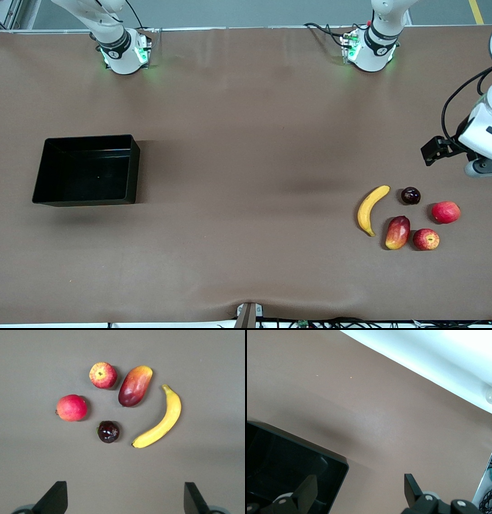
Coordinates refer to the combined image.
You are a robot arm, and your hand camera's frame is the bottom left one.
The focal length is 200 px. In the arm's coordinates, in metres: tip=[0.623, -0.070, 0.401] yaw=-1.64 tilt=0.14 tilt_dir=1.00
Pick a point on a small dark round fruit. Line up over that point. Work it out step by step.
Small dark round fruit: at (107, 431)
Going straight down, the gripper lands at: (150, 436)
Offset right in the picture ~ -0.112 m
Offset up in the picture ~ 0.017 m
Picture right, in the arm's axes = (cos(yaw), sin(yaw)) = (cos(-1.64), sin(-1.64)) = (-0.069, -0.998)
Picture up, in the arm's axes = (-sin(yaw), cos(yaw)) = (0.998, -0.069)
Move = offset right * picture right + offset up * picture up = -0.112 * (-0.069, -0.998) + 0.017 * (0.998, -0.069) = (0.025, 0.111) m
Target = tip + move = (0.623, -0.070) + (0.025, 0.111) = (0.648, 0.041) m
Distance to move = sqrt(0.025**2 + 0.111**2) = 0.114 m
Already lined up (within 0.02 m)? 0.114 >= 0.02, so no
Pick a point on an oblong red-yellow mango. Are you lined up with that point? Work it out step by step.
Oblong red-yellow mango: at (135, 385)
Going straight down, the gripper lands at: (150, 436)
Offset right in the picture ~ -0.035 m
Offset up in the picture ~ 0.134 m
Picture right, in the arm's axes = (cos(yaw), sin(yaw)) = (cos(-1.64), sin(-1.64)) = (-0.069, -0.998)
Picture up, in the arm's axes = (-sin(yaw), cos(yaw)) = (0.998, -0.069)
Move = offset right * picture right + offset up * picture up = -0.035 * (-0.069, -0.998) + 0.134 * (0.998, -0.069) = (0.136, 0.026) m
Target = tip + move = (0.623, -0.070) + (0.136, 0.026) = (0.759, -0.044) m
Distance to move = sqrt(0.136**2 + 0.026**2) = 0.138 m
Lined up (within 0.02 m)? 0.138 >= 0.02, so no
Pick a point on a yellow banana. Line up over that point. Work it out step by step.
Yellow banana: at (168, 421)
Going straight down, the gripper lands at: (150, 436)
Offset right in the picture ~ 0.047 m
Offset up in the picture ~ 0.041 m
Picture right, in the arm's axes = (cos(yaw), sin(yaw)) = (cos(-1.64), sin(-1.64)) = (-0.069, -0.998)
Picture up, in the arm's axes = (-sin(yaw), cos(yaw)) = (0.998, -0.069)
Move = offset right * picture right + offset up * picture up = 0.047 * (-0.069, -0.998) + 0.041 * (0.998, -0.069) = (0.038, -0.050) m
Target = tip + move = (0.623, -0.070) + (0.038, -0.050) = (0.661, -0.120) m
Distance to move = sqrt(0.038**2 + (-0.050)**2) = 0.063 m
Already lined up (within 0.02 m)? 0.063 >= 0.02, so no
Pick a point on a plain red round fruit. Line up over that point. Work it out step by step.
Plain red round fruit: at (72, 407)
Going straight down, the gripper lands at: (150, 436)
Offset right in the picture ~ -0.204 m
Offset up in the picture ~ 0.082 m
Picture right, in the arm's axes = (cos(yaw), sin(yaw)) = (cos(-1.64), sin(-1.64)) = (-0.069, -0.998)
Picture up, in the arm's axes = (-sin(yaw), cos(yaw)) = (0.998, -0.069)
Move = offset right * picture right + offset up * picture up = -0.204 * (-0.069, -0.998) + 0.082 * (0.998, -0.069) = (0.096, 0.198) m
Target = tip + move = (0.623, -0.070) + (0.096, 0.198) = (0.719, 0.128) m
Distance to move = sqrt(0.096**2 + 0.198**2) = 0.220 m
Already lined up (within 0.02 m)? 0.220 >= 0.02, so no
